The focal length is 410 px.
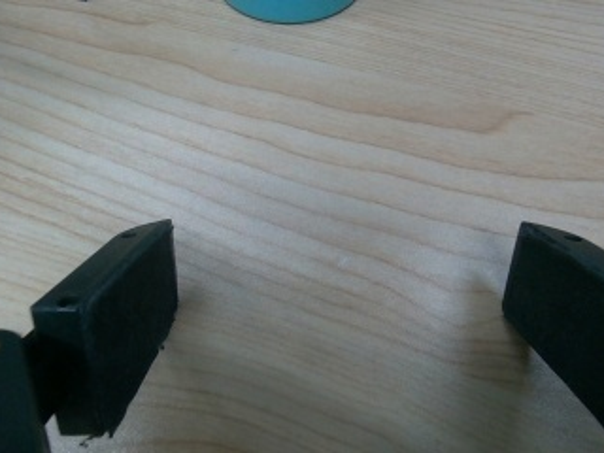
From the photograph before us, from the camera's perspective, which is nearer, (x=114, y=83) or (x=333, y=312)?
(x=333, y=312)

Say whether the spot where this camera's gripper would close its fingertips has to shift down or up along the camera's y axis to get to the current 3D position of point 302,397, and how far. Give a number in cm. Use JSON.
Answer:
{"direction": "down", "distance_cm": 3.2}

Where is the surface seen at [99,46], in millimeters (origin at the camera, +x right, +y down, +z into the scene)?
(-73, -65, 146)

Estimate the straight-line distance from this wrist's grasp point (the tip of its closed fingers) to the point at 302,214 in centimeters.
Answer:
1.3

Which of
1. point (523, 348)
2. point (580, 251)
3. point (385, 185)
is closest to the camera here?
point (580, 251)

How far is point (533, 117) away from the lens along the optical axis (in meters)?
0.129

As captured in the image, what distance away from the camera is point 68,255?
0.109 meters

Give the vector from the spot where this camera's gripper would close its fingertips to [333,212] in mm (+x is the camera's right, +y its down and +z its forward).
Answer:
(0, -10, 2)

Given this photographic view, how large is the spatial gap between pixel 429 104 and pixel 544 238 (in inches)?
2.67

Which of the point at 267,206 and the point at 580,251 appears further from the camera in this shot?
the point at 267,206

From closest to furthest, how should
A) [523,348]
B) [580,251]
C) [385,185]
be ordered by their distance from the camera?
[580,251] → [523,348] → [385,185]

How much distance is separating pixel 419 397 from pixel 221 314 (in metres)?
0.050

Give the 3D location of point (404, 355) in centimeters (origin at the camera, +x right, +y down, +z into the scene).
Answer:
(2.4, 3.0, 9.6)

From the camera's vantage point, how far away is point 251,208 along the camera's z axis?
0.115 m

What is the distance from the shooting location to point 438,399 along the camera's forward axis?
0.092 metres

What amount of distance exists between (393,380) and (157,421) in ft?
0.176

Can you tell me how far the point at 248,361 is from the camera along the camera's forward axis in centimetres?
9.6

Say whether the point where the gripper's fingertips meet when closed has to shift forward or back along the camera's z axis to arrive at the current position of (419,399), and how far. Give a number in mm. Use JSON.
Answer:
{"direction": "back", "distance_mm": 20}

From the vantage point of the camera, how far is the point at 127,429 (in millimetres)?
89

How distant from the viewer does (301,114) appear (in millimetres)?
130

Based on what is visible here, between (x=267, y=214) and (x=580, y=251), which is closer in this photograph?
(x=580, y=251)

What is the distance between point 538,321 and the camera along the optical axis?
0.080 meters

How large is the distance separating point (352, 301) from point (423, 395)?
0.027m

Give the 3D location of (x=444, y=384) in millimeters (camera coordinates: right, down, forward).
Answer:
(32, 36, 93)

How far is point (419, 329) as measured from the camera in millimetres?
99

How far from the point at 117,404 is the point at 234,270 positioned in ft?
0.151

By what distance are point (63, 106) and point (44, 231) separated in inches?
1.81
